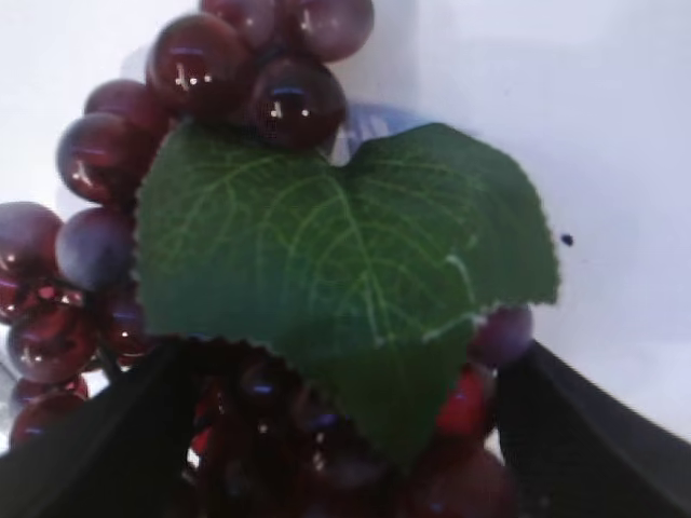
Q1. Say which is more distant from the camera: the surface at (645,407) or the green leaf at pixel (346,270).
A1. the surface at (645,407)

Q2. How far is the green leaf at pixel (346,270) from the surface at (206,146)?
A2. approx. 3.7 cm

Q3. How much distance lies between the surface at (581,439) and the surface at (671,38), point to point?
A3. approx. 7.5 cm

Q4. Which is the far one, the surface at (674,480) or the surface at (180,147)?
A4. the surface at (180,147)

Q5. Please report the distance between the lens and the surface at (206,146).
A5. approx. 9.6 cm

